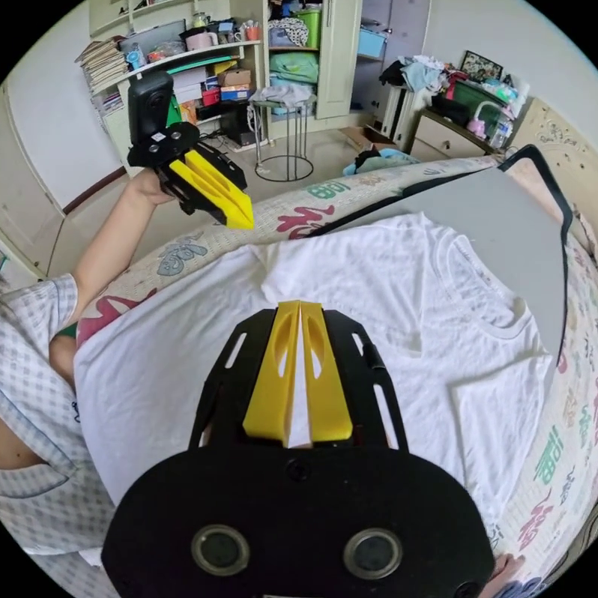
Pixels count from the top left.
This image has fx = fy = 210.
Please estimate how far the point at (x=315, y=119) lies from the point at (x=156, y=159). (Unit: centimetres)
About 235 cm
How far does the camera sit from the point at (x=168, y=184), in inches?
About 7 in
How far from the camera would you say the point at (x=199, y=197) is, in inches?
About 7 in
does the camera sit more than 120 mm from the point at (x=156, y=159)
Yes
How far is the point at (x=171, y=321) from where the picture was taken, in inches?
About 10 in
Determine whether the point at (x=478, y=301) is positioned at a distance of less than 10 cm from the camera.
No
